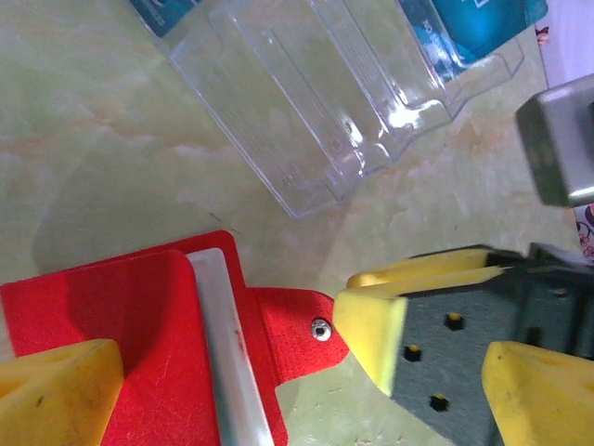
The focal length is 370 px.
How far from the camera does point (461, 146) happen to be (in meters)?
0.335

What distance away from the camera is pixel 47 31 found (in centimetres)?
13.8

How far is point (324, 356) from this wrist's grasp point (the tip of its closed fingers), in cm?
8.1

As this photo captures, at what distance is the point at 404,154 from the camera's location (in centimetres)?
27.5

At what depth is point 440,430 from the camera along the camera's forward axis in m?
0.116

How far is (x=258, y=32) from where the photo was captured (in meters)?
0.203

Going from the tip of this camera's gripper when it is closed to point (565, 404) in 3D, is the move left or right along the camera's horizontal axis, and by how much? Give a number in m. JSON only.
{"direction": "right", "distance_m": 0.049}

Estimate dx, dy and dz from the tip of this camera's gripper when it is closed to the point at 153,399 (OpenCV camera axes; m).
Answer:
(-0.040, 0.017, 0.002)

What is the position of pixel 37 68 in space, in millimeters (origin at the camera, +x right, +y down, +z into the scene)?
(-97, -57, 134)

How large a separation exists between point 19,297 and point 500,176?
410 millimetres

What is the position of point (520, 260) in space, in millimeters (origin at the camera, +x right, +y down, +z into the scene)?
(92, 16, 149)

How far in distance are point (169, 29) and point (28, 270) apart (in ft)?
0.376

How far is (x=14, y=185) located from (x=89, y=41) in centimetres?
6.6

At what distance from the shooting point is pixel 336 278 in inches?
8.36

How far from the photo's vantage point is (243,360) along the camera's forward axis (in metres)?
0.152

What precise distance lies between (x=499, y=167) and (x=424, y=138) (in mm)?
140

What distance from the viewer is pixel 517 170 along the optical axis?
41.3 cm

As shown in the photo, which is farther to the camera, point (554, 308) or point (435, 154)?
point (435, 154)

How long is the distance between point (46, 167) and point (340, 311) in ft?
0.400

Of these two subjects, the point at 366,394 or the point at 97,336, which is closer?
the point at 97,336

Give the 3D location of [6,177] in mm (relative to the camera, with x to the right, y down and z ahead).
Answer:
(-100, -15, 124)

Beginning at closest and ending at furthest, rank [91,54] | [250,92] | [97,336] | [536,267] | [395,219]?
[97,336] → [536,267] → [91,54] → [250,92] → [395,219]

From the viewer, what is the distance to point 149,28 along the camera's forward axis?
0.530 ft

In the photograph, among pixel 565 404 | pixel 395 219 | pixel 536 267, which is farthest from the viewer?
pixel 395 219

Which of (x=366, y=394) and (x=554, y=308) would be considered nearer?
(x=554, y=308)

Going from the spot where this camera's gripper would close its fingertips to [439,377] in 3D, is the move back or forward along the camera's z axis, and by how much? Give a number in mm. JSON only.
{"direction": "forward", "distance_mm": 20}
